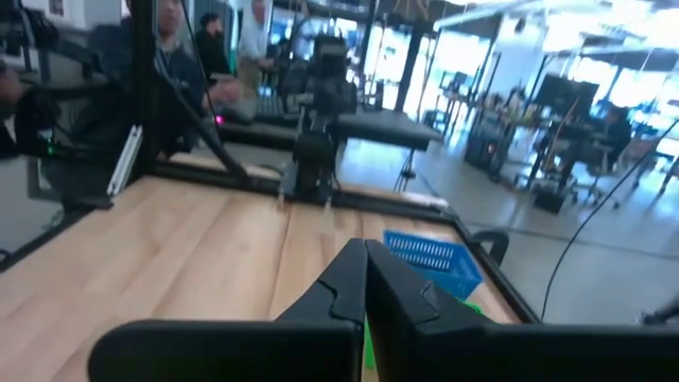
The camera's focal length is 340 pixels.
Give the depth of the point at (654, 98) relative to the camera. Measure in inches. 153.0
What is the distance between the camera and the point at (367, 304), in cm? 8.7
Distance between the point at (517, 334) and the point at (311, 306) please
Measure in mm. 37
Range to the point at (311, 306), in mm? 64
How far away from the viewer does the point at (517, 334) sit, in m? 0.035
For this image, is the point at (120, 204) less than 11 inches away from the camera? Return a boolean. False
